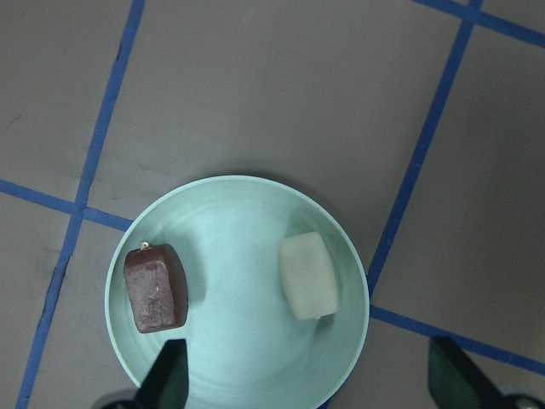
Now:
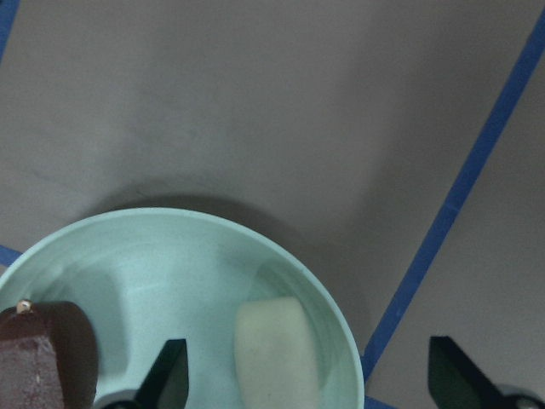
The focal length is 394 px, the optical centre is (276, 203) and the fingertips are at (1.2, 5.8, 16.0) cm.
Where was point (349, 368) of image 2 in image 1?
[357, 278]
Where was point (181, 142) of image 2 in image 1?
[233, 137]
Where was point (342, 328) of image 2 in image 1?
[350, 249]
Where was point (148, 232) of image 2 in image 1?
[216, 196]
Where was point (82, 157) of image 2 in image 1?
[170, 152]
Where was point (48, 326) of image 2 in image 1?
[162, 254]
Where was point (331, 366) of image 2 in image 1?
[345, 281]
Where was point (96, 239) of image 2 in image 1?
[183, 204]
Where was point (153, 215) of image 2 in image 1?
[221, 181]
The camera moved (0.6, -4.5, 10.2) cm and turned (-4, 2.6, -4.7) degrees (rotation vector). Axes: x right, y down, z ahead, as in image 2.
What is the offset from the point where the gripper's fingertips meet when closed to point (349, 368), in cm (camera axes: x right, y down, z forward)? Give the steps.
In image 1: (357, 278)
Lens distortion: small
Without the rotation = (357, 278) rotated by (4, -2.6, 4.7) degrees = (333, 255)
Disparity in y = 255 - 368 = -113 px
Pixels from centre = 255 - 203 = 52 px
Depth = (focal length * move down - pixels from centre * move ahead) / disparity = (394 * (-4.5) - 52 * 10.2) / (-113) = (-1773 - 530.4) / (-113) = -2303.4 / (-113) = 20.4 cm
Right of the camera = (x - centre x) * depth / focal length = (349 - 276) * 20.4 / 394 = 3.8 cm
Down from the camera = (y - centre y) * depth / focal length = (368 - 203) * 20.4 / 394 = 8.5 cm
From the fingertips = (right, down, depth) - fingertips = (3.8, 8.5, 20.4) - (1.2, 5.8, 16.0) = (2.6, 2.7, 4.4) cm
If I closed now, would that point be between the fingertips? no
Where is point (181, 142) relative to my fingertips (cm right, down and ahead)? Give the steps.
In image 1: (233, 137)
Lens distortion: small
Without the rotation = (233, 137) rotated by (4, -2.6, 4.7) degrees = (221, 104)
Disparity in x = 221 - 181 = 40 px
Pixels from centre = 221 - 276 = -55 px
Depth = (focal length * move right - pixels from centre * move ahead) / disparity = (394 * 0.6 - (-55) * 10.2) / 40 = (236.4 - (-561)) / 40 = 797.4 / 40 = 19.9 cm
Right of the camera = (x - centre x) * depth / focal length = (181 - 276) * 19.9 / 394 = -4.8 cm
Down from the camera = (y - centre y) * depth / focal length = (142 - 203) * 19.9 / 394 = -3.1 cm
From the fingertips = (right, down, depth) - fingertips = (-4.8, -3.1, 19.9) - (1.2, 5.8, 16.0) = (-6.0, -8.9, 3.9) cm
If I closed now, would that point be between the fingertips? no
